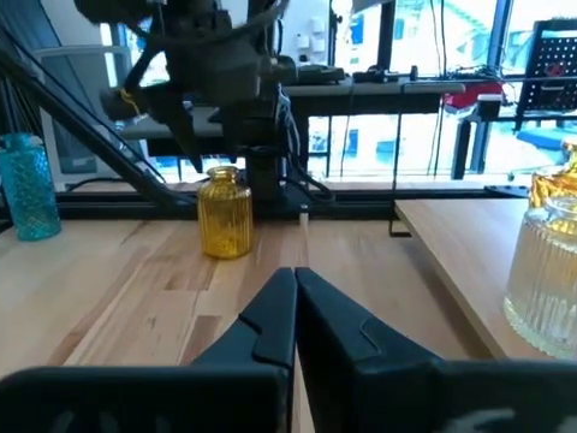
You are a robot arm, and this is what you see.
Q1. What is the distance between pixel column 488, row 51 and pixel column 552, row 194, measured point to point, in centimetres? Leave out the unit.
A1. 346.0

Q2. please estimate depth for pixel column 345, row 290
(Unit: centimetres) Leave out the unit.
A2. 37.8

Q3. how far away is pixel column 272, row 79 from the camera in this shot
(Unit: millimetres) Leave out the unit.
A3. 371

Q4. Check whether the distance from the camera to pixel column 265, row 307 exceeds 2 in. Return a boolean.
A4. True

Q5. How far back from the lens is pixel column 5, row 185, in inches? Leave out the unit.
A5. 18.4

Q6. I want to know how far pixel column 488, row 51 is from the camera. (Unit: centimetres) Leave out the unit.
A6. 317.4

